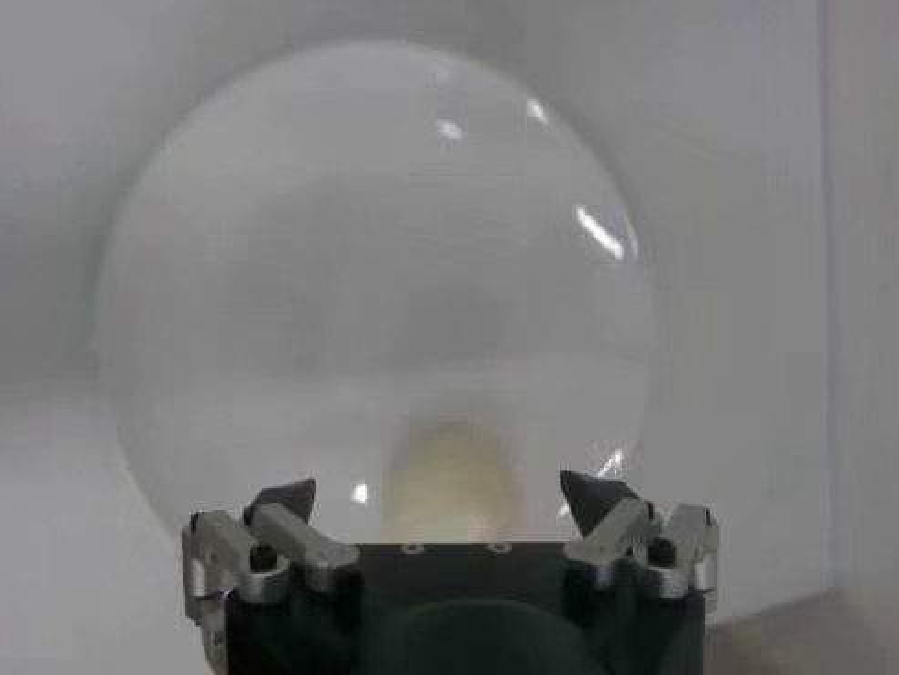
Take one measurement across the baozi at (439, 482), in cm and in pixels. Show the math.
Physical size ≈ 7.9 cm
Edge pixels: (384, 482), (516, 482)
Apparent size = 516 - 384 = 132 px
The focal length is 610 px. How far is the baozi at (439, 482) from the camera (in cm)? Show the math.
Distance from the camera = focal length × physical size / apparent size = 610 × 7.9 / 132 = 36.5 cm
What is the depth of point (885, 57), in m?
0.417
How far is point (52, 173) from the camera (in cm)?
29.0
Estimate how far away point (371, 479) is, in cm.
33.8
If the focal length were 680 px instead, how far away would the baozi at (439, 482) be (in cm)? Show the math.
Distance from the camera = focal length × physical size / apparent size = 680 × 7.9 / 132 = 40.7 cm
